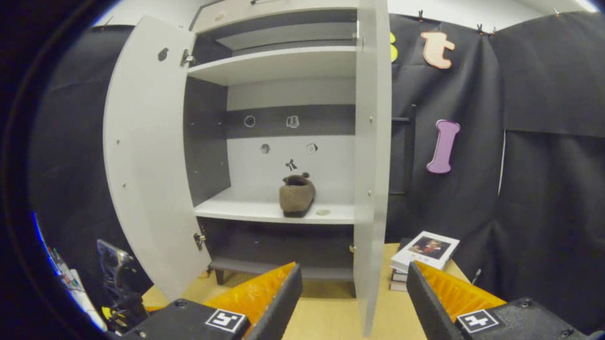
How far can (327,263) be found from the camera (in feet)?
1.915

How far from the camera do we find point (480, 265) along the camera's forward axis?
0.901m

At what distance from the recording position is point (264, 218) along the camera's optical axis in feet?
1.747

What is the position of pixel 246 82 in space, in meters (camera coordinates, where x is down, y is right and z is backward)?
(-0.362, -0.223, -0.724)

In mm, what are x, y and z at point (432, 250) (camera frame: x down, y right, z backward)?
(314, 432, -594)

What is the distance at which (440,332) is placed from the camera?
5.4 centimetres

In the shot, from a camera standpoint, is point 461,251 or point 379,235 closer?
point 379,235

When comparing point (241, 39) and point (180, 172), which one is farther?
point (241, 39)

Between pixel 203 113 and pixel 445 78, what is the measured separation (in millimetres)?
1115

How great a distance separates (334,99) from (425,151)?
561 millimetres

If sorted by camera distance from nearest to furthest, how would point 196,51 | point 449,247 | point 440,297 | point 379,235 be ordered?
point 440,297, point 379,235, point 196,51, point 449,247

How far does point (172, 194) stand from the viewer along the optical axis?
0.482 m

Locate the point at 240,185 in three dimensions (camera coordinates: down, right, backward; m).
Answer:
(0.068, -0.251, -0.837)

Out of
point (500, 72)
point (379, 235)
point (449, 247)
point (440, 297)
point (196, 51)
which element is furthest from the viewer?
point (500, 72)

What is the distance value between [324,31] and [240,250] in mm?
877

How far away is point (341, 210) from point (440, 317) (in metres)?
0.499

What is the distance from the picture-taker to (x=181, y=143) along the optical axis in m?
0.525

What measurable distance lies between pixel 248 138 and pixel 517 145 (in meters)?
1.274

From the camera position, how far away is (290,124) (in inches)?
30.36

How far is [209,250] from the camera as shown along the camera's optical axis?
60.9 cm

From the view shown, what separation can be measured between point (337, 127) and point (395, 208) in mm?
587

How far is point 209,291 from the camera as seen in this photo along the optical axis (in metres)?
0.596

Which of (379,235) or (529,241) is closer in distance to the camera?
(379,235)
